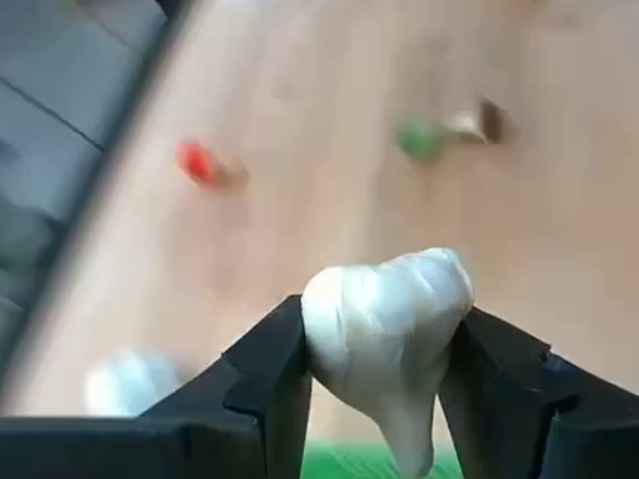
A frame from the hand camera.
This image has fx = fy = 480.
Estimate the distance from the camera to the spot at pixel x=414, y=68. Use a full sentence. Looking through the camera, the spot at pixel x=414, y=68 is about 39cm away.
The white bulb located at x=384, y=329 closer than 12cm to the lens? yes
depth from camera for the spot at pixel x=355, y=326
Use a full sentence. In camera coordinates, the spot at pixel x=355, y=326 has a depth of 8cm.
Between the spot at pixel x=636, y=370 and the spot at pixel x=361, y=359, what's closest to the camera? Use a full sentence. The nearer to the camera, of the spot at pixel x=636, y=370 and the spot at pixel x=361, y=359, is the spot at pixel x=361, y=359.
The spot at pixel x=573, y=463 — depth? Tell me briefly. The depth at the spot at pixel x=573, y=463 is 5cm.
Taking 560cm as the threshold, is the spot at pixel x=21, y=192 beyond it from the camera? no
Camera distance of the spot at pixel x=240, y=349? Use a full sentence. The z-distance from the camera to the spot at pixel x=240, y=349 is 8cm.
